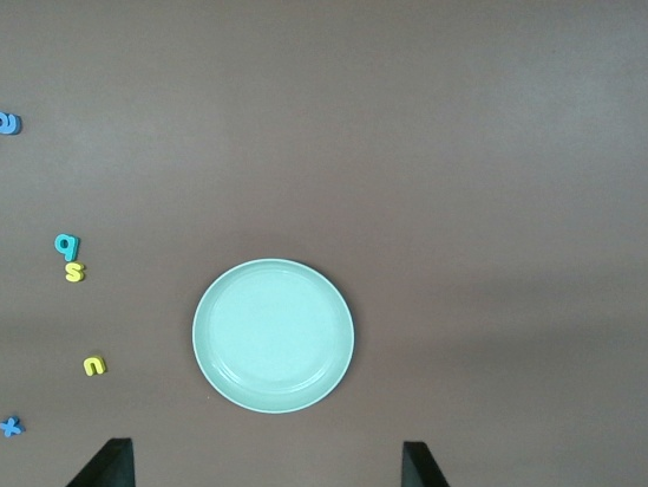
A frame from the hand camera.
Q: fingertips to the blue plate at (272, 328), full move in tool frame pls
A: left 2.4 cm, down 4.2 cm, forward 41.4 cm
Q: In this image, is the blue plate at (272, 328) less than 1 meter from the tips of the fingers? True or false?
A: true
